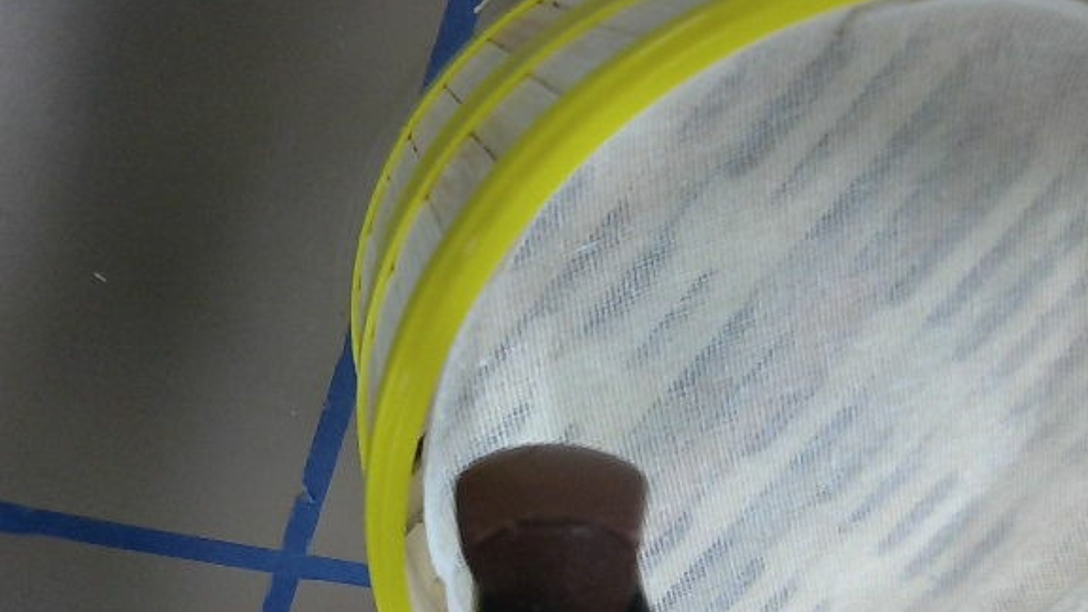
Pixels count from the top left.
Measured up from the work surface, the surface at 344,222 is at 0 cm.
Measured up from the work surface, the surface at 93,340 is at 0 cm.
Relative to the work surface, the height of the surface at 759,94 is 9 cm.
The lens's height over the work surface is 27 cm.
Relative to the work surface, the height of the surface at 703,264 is 9 cm.
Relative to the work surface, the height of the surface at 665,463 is 9 cm.
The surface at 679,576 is 9 cm above the work surface.
